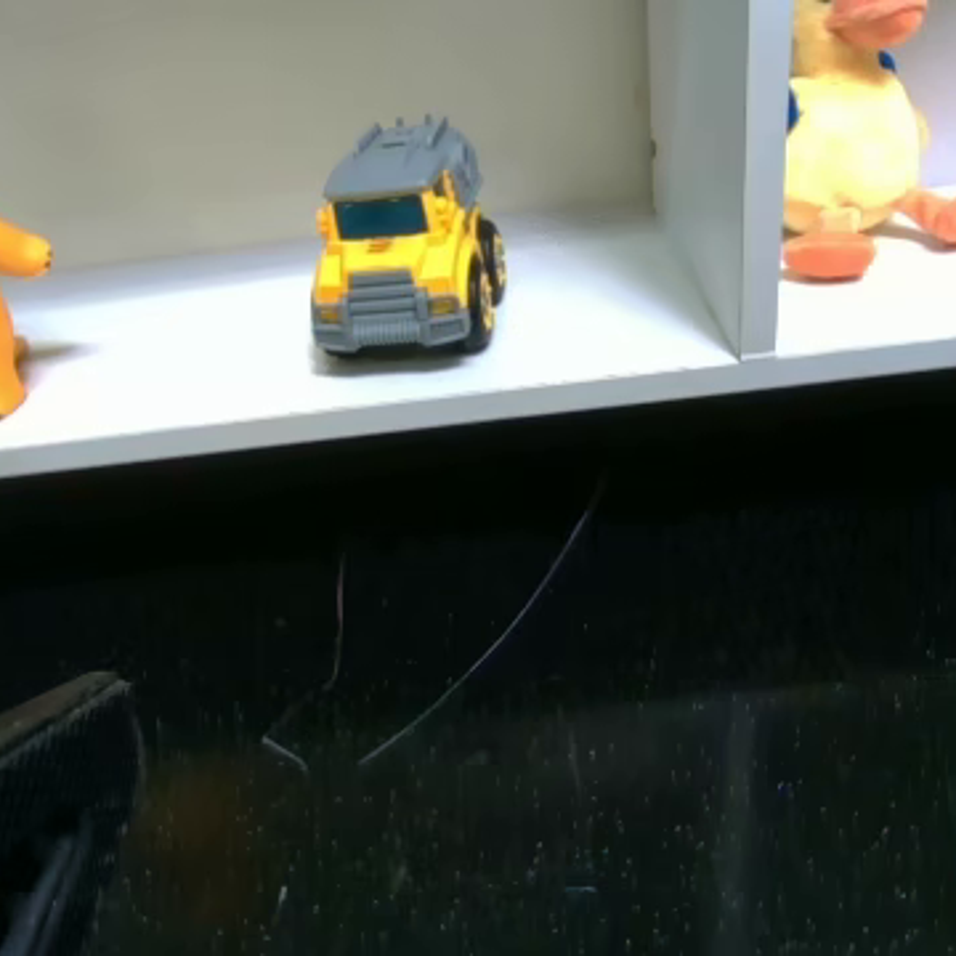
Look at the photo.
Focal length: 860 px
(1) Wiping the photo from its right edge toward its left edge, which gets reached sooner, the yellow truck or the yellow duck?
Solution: the yellow duck
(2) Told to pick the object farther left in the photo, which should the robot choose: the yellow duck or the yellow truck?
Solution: the yellow truck
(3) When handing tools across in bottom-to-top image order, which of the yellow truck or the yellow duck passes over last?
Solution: the yellow duck
